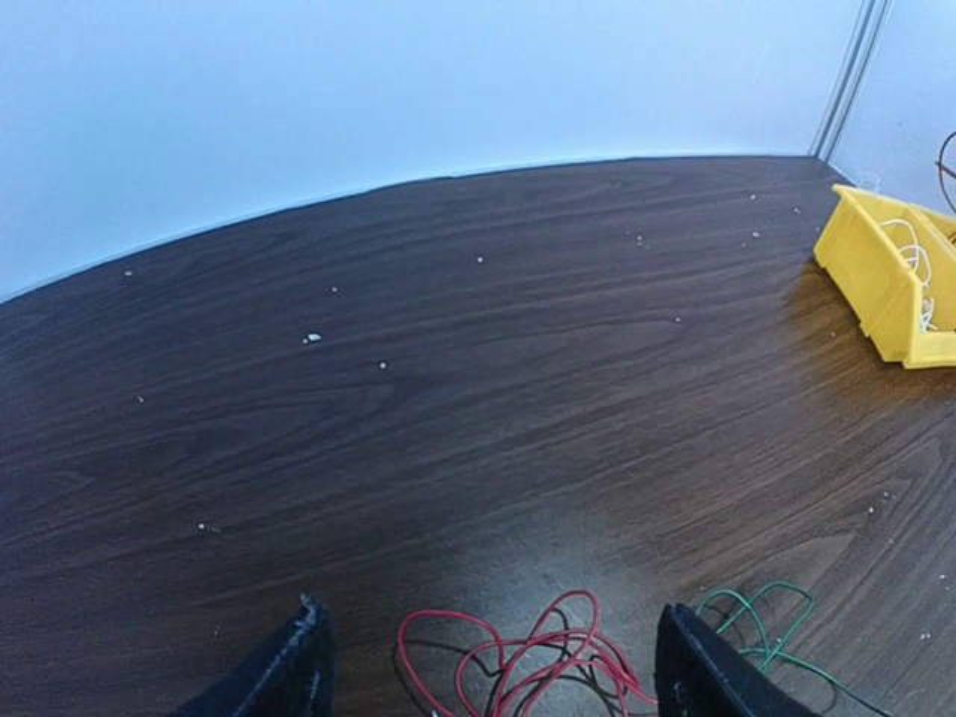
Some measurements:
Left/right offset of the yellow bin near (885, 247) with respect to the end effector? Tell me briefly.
31.9 cm to the right or so.
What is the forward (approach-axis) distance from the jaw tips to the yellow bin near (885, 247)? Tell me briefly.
Roughly 27.0 cm ahead of the tips.
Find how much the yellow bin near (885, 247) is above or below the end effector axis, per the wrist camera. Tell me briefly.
Estimate: 5.1 cm up.
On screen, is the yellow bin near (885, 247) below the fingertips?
No.
